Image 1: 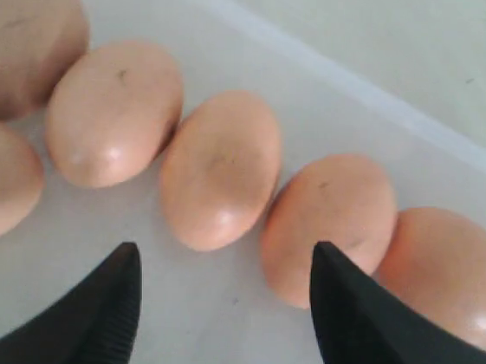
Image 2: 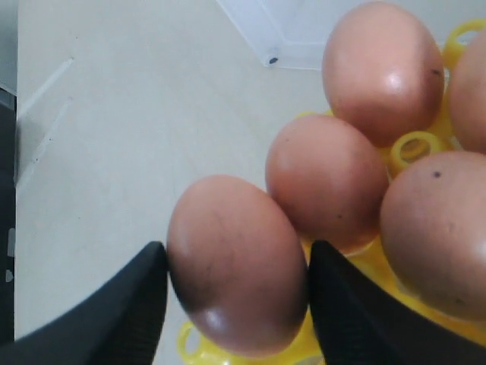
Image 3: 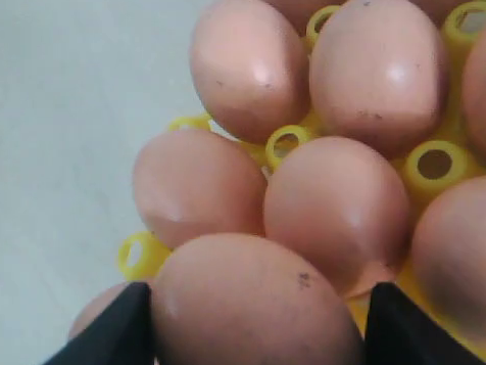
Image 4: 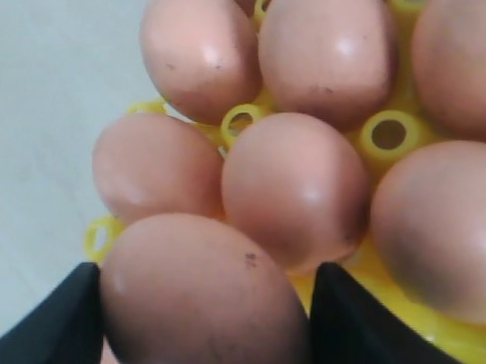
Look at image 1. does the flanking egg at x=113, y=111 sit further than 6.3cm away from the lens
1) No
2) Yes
2

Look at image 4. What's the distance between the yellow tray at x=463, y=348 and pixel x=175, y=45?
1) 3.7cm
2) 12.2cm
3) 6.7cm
2

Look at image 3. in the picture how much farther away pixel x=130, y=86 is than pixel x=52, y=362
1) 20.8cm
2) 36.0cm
1

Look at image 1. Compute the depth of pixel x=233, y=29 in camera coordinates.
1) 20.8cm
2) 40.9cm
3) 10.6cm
1

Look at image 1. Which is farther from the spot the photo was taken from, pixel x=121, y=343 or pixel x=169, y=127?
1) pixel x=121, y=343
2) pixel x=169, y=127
2

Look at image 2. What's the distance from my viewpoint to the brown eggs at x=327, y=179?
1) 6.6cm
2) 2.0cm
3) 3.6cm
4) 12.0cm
4

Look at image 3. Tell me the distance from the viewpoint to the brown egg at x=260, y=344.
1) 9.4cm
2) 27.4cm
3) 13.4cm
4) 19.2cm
1

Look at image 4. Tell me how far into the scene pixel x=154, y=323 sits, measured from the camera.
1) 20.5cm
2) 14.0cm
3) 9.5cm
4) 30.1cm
3

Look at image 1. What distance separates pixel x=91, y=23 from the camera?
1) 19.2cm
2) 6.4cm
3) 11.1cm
1

